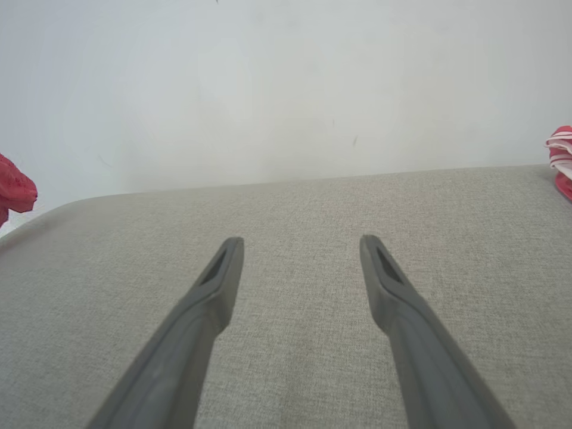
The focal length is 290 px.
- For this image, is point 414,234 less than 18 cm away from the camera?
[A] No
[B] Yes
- [A] No
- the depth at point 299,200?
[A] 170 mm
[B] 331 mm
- [B] 331 mm
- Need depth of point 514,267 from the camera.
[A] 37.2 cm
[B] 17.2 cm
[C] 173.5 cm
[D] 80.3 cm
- [B] 17.2 cm
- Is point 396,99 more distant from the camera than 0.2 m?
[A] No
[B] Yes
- [B] Yes
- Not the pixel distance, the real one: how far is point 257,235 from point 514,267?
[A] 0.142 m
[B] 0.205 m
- [B] 0.205 m
